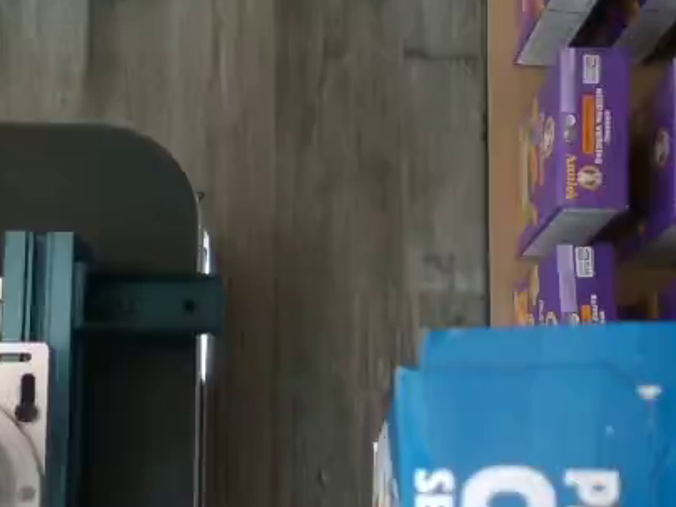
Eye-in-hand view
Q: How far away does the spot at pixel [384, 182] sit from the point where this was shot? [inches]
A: From where the picture was taken, the spot at pixel [384, 182] is about 44 in away.
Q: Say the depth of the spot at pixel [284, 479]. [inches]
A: From where the picture was taken, the spot at pixel [284, 479] is about 41 in away.
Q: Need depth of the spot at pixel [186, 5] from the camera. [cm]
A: The spot at pixel [186, 5] appears at a camera distance of 116 cm.
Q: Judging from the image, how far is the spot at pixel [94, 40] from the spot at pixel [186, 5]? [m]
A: The distance of the spot at pixel [94, 40] from the spot at pixel [186, 5] is about 0.11 m.
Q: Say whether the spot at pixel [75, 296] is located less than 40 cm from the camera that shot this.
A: No.
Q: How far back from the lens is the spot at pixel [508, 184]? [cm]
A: The estimated depth of the spot at pixel [508, 184] from the camera is 104 cm.
